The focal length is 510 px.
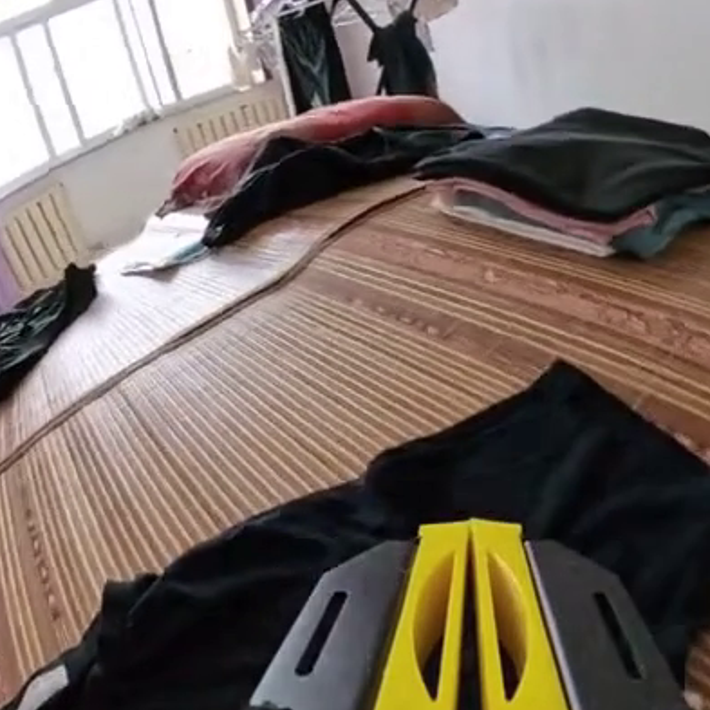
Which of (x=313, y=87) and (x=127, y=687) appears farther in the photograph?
(x=313, y=87)

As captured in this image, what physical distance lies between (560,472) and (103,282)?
136.8 centimetres

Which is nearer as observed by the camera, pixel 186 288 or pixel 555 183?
pixel 555 183

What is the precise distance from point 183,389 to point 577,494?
529 mm

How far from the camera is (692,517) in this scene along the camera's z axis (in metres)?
0.31

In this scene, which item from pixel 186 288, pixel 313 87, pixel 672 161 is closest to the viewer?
pixel 672 161

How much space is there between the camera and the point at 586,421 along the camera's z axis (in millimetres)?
419

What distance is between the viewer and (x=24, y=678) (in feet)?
1.22

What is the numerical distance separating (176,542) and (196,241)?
3.067ft

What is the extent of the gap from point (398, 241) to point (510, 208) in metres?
0.18

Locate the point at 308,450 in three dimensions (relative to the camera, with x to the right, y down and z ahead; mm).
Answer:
(-49, 93, 515)

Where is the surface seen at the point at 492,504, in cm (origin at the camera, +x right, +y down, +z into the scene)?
(10.6, 11.4, 37.5)

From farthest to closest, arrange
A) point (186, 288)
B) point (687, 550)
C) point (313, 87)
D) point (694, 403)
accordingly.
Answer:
point (313, 87)
point (186, 288)
point (694, 403)
point (687, 550)

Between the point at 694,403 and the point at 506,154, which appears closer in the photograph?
the point at 694,403

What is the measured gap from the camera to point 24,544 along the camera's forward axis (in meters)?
0.54

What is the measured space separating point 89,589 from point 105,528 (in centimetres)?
7.9

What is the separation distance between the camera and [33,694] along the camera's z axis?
1.047 ft

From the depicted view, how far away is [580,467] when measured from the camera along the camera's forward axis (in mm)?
373

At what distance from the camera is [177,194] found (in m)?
1.65

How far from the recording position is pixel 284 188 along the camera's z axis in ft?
3.79

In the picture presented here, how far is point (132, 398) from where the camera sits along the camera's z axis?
72.3cm

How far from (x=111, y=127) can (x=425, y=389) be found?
442.1cm

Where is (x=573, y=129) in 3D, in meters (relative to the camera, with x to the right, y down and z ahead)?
(0.361, -0.430, 0.857)
